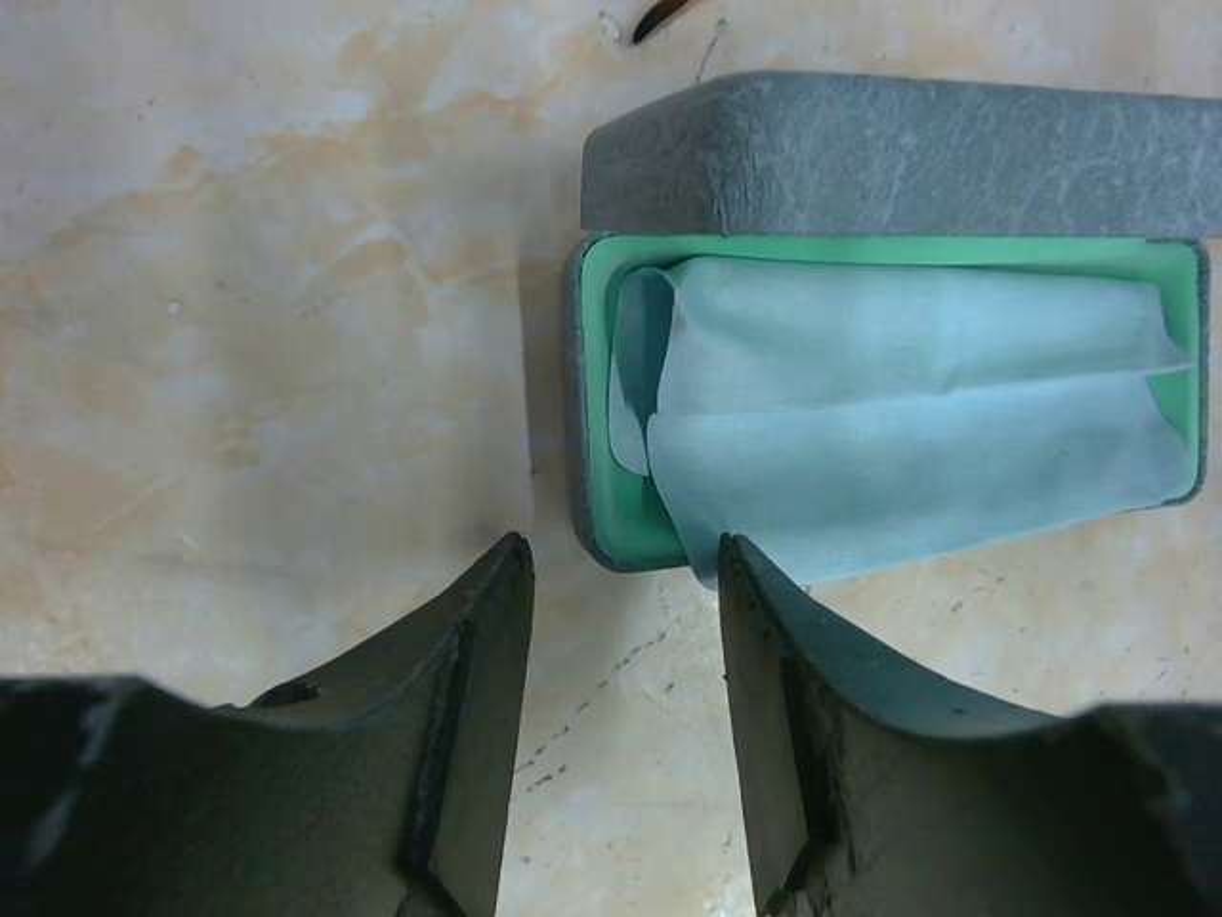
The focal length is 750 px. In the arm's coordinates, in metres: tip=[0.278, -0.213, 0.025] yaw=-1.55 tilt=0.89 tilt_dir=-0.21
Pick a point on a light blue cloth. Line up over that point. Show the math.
Light blue cloth: at (854, 419)
Where the gripper would land: (621, 553)
Gap right in the image ≈ 0.052 m
Gap up in the image ≈ 0.028 m
Image right, in the arm's axes = (cos(yaw), sin(yaw)) = (cos(-1.55), sin(-1.55)) = (0.021, -1.000)
Image up, in the arm's axes = (-sin(yaw), cos(yaw)) = (1.000, 0.021)
Move = gap right × image right + gap up × image up = 0.052 × (0.021, -1.000) + 0.028 × (1.000, 0.021) = (0.029, -0.051) m
New position = tip + move = (0.278, -0.213) + (0.029, -0.051) = (0.307, -0.264) m
Length of the move = √(0.029² + (-0.051)²) = 0.059 m
Lined up before the move (within 0.02 m)? 0.059 ≥ 0.02, so no
